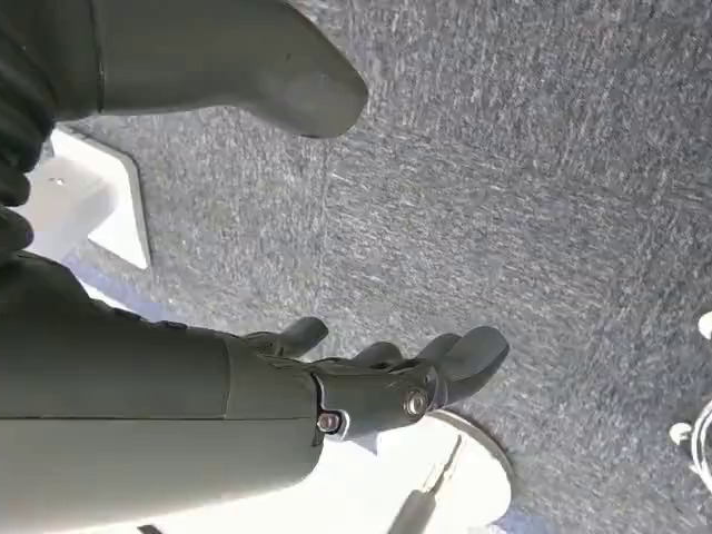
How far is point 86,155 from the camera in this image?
114.6 centimetres

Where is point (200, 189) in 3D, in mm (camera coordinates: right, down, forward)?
(-326, -163, 1028)

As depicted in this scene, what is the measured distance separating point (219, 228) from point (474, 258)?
57.2cm

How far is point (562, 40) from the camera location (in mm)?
550

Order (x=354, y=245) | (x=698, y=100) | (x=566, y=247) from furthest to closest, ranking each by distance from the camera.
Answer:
(x=354, y=245), (x=566, y=247), (x=698, y=100)

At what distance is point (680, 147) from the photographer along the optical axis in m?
0.538

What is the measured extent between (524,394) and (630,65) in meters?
0.546

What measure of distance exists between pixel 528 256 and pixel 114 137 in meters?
0.925

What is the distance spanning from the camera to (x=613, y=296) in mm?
665

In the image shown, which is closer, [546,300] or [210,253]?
[546,300]

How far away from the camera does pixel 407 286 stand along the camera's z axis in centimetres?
85.6

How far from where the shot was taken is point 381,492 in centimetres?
115.1

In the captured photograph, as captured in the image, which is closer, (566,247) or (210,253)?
(566,247)

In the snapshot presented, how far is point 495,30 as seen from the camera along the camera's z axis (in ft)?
1.911

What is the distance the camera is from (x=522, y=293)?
0.740 m

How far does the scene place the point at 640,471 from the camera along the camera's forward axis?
782 millimetres

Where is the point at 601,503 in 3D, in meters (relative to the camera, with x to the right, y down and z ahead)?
(0.453, 0.436, 0.861)

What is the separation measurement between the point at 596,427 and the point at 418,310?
356mm

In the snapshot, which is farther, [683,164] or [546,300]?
[546,300]

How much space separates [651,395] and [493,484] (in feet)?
1.237

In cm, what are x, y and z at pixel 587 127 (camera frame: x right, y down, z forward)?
(28.5, -17.2, 58.0)

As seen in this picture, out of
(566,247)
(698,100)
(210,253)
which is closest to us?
(698,100)

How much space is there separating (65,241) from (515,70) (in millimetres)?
996
